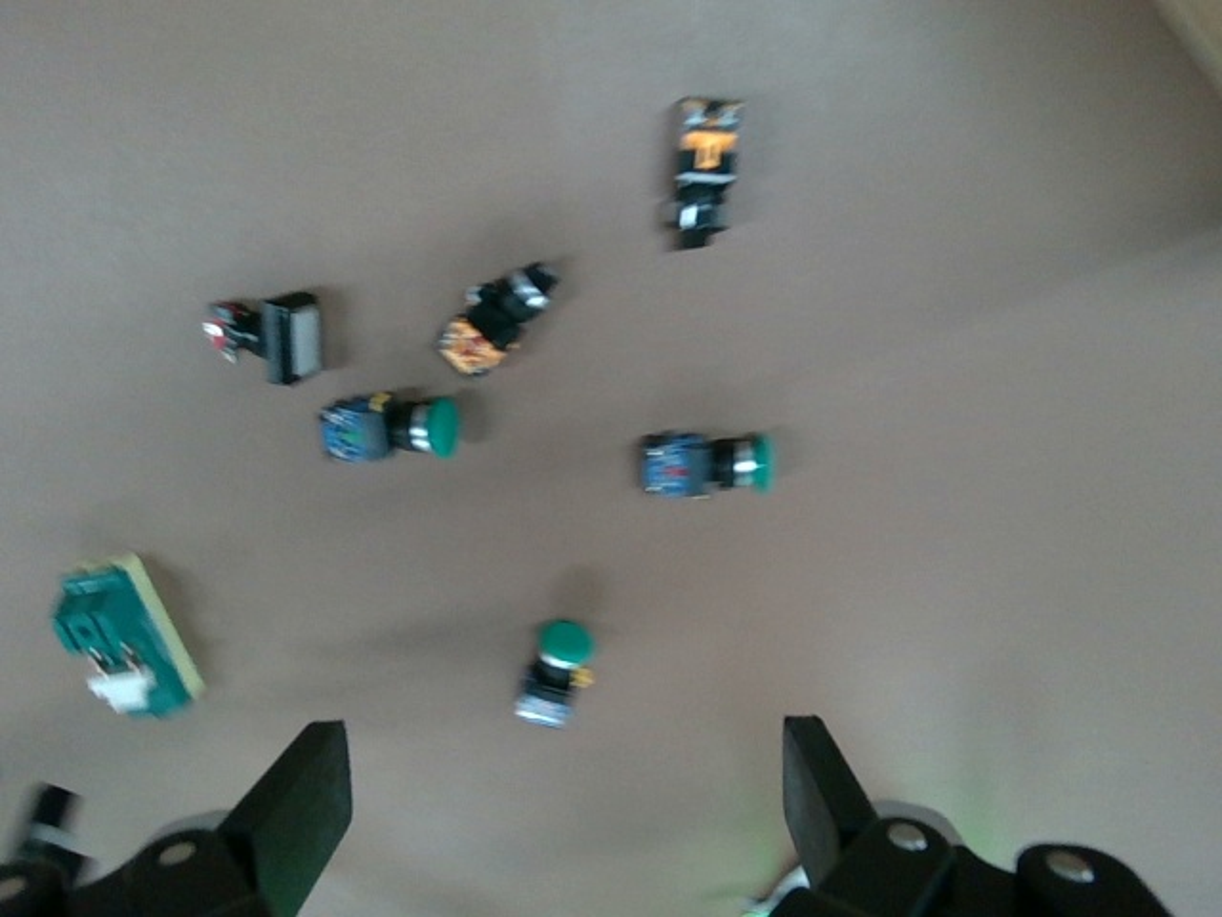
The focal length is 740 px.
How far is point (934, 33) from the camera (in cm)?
38.6
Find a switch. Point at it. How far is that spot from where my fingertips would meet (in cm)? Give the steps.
Where the fingertips would meet: at (566, 730), depth ≈ 16.4 cm
Switch: at (123, 640), depth ≈ 49.5 cm
Forward = object depth - fingertip depth = 49.5 - 16.4 = 33.1 cm
Right of the fingertips ≈ -32.3 cm
Down from the fingertips ≈ 6.2 cm
Distance = √(forward² + right² + down²) = √(33.1² + (-32.3)² + 6.2²) = 46.7 cm
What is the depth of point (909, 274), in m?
0.437
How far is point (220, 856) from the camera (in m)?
0.102
